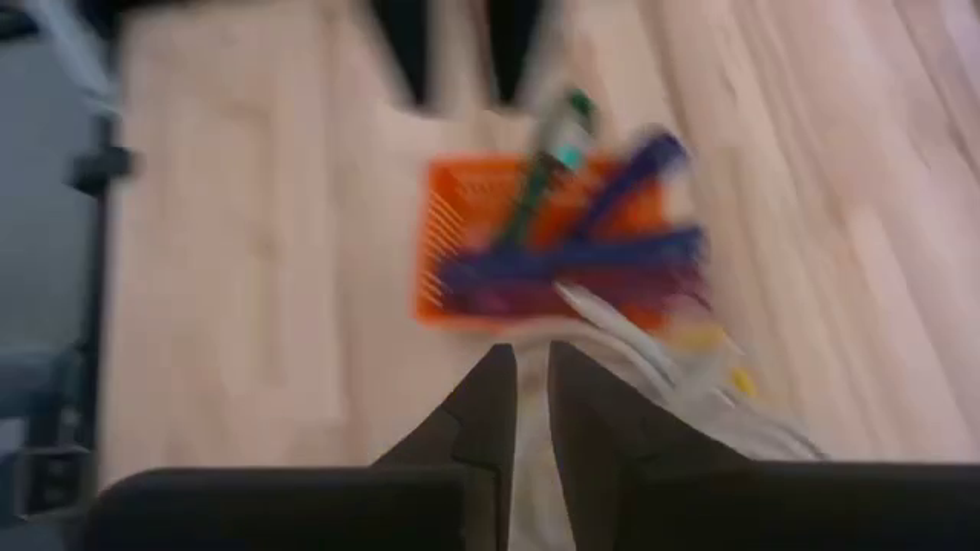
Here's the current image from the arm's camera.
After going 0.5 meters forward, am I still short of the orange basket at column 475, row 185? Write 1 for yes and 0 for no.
0

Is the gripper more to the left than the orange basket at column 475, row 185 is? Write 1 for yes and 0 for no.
0

